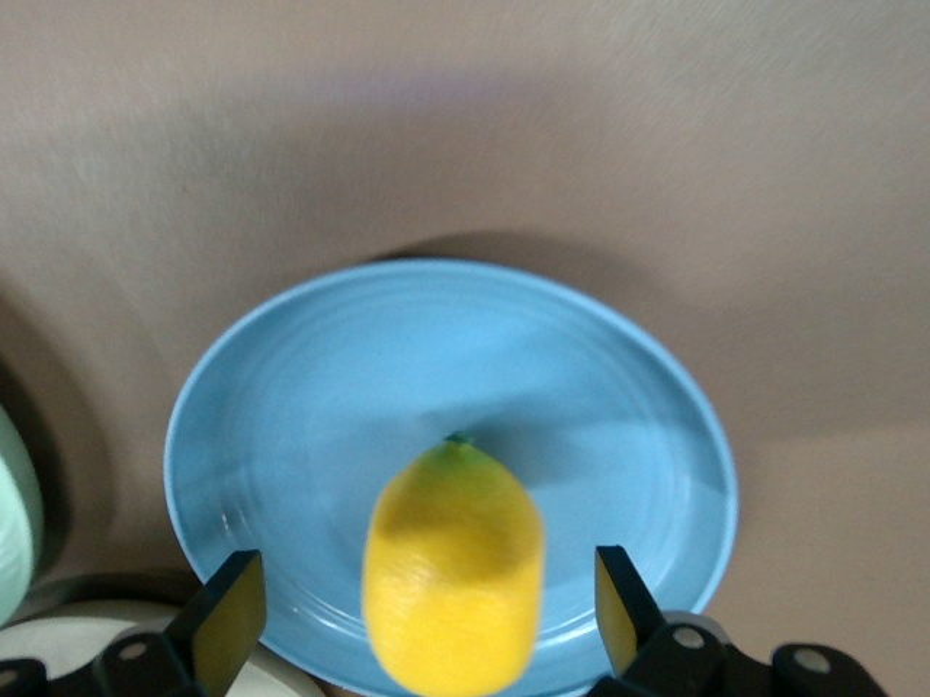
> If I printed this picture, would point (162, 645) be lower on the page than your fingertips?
yes
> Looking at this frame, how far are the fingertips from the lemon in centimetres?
0.8 cm
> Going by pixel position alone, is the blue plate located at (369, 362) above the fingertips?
yes
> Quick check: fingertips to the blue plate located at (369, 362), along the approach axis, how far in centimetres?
3.8 cm
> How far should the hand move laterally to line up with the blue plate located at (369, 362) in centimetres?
left by 2.3 cm
